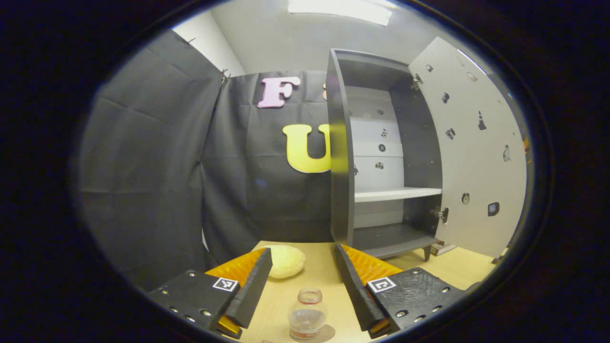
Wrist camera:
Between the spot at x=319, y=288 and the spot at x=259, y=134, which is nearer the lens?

spot at x=319, y=288

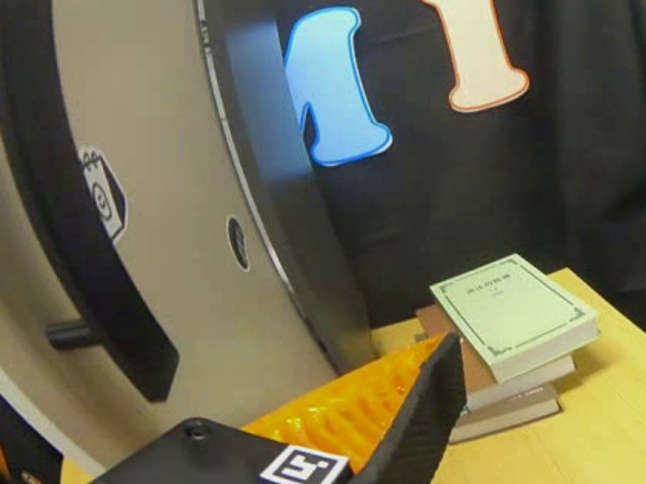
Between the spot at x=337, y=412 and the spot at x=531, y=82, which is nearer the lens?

spot at x=337, y=412

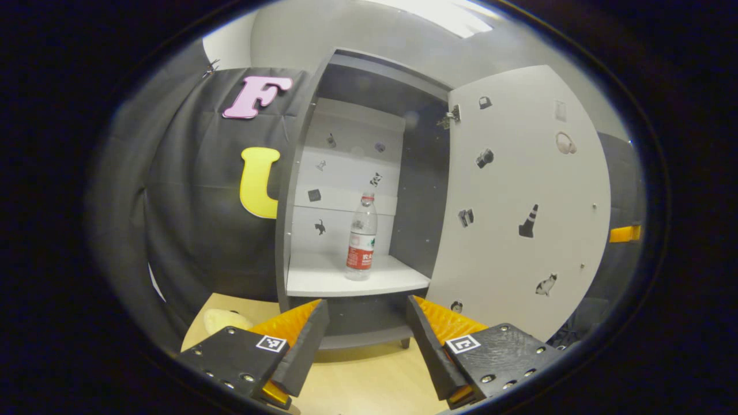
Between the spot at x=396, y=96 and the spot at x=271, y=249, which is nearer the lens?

spot at x=396, y=96

